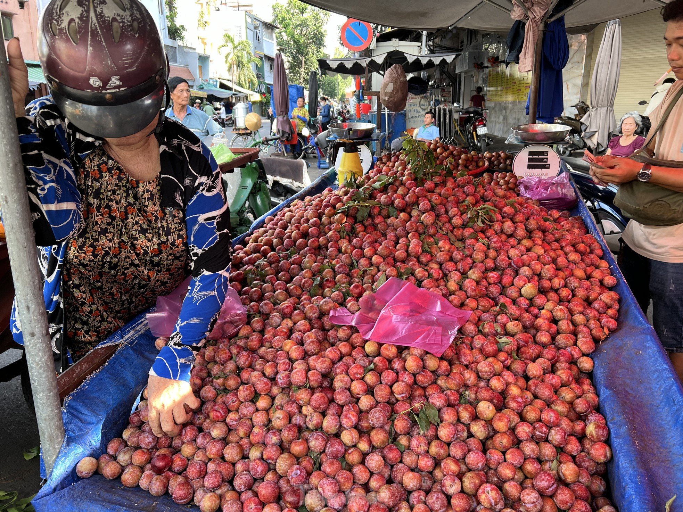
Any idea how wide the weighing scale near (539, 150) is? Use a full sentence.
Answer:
The weighing scale near (539, 150) is approximately 0.24 metres in width.
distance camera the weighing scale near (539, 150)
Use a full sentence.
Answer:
The estimated depth of the weighing scale near (539, 150) from the camera is 2.18 metres.
